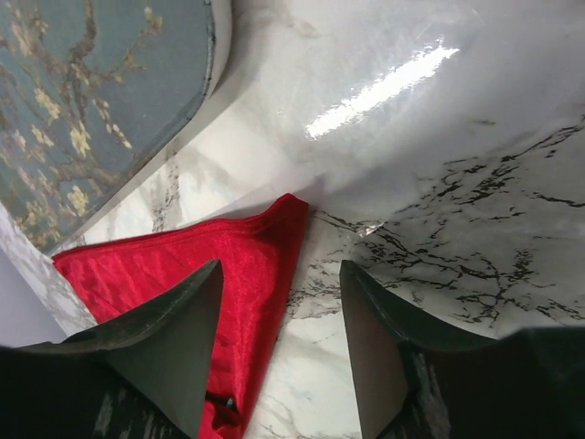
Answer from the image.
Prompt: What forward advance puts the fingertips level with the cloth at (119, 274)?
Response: 97 millimeters

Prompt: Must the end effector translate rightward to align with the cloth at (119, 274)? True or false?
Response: false

